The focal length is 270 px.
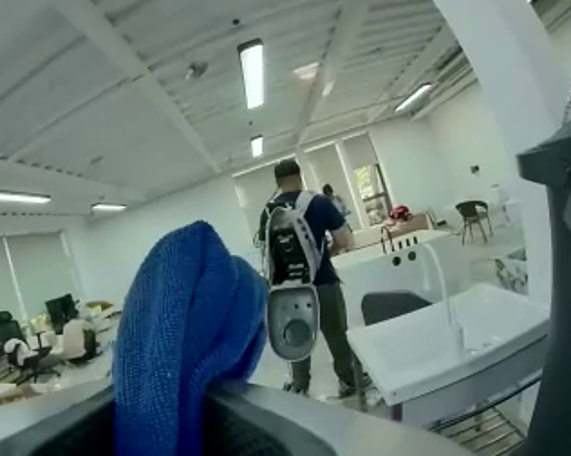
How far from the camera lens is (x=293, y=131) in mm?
5386

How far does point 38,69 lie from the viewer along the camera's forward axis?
1.261 meters

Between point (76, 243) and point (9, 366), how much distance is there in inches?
106.26

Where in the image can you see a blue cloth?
(179, 364)

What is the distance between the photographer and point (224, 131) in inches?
168.32

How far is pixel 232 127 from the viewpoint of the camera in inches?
168.81

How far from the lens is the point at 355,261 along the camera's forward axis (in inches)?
132.26

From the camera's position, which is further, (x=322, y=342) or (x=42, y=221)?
(x=42, y=221)

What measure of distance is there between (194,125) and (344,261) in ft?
8.794

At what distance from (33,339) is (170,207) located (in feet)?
11.971

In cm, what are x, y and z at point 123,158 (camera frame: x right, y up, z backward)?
(-228.8, 108.7, -346.0)

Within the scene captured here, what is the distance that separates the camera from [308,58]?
3074 millimetres

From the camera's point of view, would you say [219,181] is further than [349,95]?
Yes

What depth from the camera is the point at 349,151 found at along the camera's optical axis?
575.8cm

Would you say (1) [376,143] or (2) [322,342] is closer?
(2) [322,342]

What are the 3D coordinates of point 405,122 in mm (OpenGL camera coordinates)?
(2551, 2100, -5769)

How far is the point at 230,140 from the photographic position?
4.780 m

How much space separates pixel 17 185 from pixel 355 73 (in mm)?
5105
